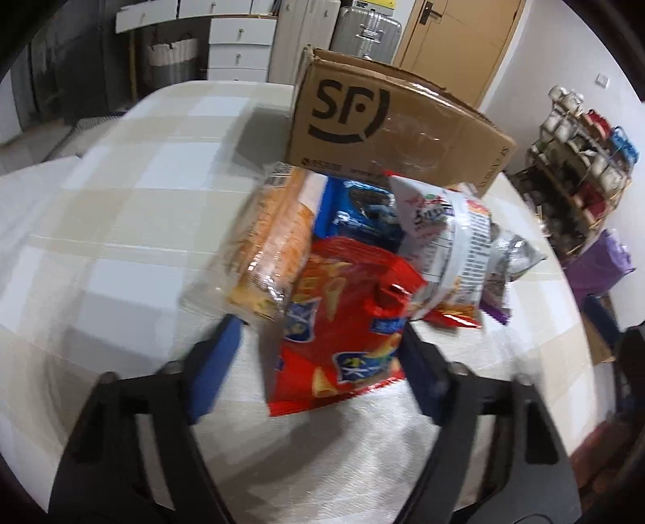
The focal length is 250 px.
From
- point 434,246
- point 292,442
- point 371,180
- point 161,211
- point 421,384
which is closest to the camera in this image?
point 421,384

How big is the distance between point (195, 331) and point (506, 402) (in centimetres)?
15.1

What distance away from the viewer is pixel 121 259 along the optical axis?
0.445 feet

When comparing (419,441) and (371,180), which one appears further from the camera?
(371,180)

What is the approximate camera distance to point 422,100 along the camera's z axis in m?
0.15

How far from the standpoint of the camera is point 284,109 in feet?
1.08

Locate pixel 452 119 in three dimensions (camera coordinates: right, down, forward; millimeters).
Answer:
(110, -110, 160)

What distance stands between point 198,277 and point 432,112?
20.8 centimetres

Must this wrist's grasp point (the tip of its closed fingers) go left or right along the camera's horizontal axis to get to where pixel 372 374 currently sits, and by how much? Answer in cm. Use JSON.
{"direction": "right", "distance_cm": 2.6}

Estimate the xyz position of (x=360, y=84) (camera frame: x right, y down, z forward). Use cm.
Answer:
(3.1, -12.0, 14.3)

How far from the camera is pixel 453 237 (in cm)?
12.4

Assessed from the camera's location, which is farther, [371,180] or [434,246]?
[371,180]

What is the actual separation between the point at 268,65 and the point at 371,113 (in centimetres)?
160.3

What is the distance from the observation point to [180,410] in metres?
0.05

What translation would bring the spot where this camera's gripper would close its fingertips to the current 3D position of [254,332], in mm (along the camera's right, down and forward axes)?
(-35, 9, 3)

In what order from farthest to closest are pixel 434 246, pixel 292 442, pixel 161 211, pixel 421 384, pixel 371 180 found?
pixel 371 180
pixel 161 211
pixel 434 246
pixel 292 442
pixel 421 384

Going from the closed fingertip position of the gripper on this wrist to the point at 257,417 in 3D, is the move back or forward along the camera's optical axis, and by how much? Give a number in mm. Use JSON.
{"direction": "back", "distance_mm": 25}

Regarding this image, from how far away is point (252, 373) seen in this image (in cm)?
11.9

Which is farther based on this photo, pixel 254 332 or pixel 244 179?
pixel 244 179

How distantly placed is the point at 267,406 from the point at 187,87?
20.24 inches

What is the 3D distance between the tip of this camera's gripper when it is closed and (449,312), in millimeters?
93

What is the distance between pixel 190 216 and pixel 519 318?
1.034ft

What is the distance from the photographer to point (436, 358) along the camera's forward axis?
3.14 inches

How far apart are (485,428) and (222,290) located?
8.40 inches

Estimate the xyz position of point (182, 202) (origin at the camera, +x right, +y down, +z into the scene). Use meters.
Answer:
(-0.109, -0.042, 0.178)

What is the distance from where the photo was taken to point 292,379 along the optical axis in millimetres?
109

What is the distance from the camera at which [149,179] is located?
18.5 cm
